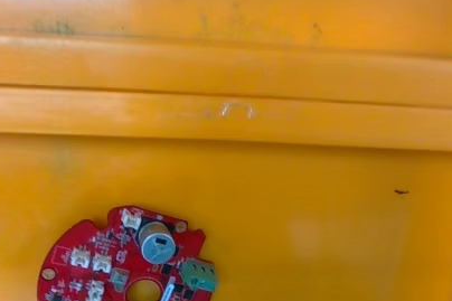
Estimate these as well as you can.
Prompt: Measured from the labelled yellow bin at <300, 90>, is the metal cylinder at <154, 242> up or down in the camera frame? Answer in JSON.
Response: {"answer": "down"}

Prompt: In terms of the image's left and right, which way does the labelled yellow bin at <300, 90> go to reach the metal cylinder? Answer in JSON.
Response: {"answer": "left"}

Prompt: is the metal cylinder less than 3 cm across
Answer in JSON.
Response: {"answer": true}

